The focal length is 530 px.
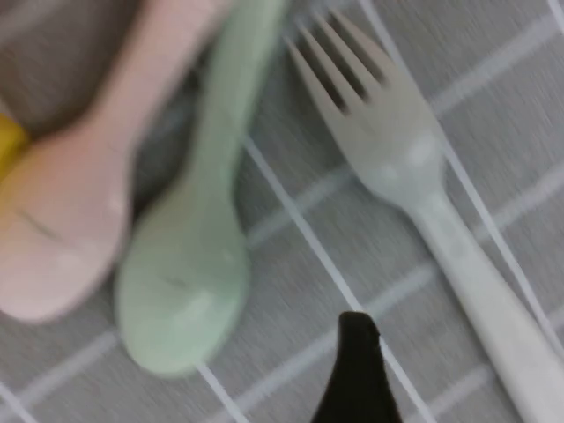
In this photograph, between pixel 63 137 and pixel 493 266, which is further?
pixel 493 266

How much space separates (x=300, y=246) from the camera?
0.16 meters

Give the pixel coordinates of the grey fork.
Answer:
(397, 150)

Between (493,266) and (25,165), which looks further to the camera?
(493,266)

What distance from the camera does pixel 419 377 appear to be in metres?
0.17

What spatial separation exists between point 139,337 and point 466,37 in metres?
0.13

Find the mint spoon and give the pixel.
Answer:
(189,282)

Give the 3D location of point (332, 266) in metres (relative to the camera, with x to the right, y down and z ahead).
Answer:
(0.016, 0.015, 0.162)

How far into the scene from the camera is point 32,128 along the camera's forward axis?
0.477ft

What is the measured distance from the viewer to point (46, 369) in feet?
0.50

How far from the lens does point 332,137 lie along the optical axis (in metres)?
0.16

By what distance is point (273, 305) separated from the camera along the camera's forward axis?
6.34 inches

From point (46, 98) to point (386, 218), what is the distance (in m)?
0.10

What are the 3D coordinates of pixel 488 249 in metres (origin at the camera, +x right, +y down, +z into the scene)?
(0.067, 0.010, 0.170)

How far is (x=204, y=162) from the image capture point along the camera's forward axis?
0.15 m

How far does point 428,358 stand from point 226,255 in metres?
0.07

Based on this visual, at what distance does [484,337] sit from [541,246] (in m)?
0.03

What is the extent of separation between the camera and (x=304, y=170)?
0.16m
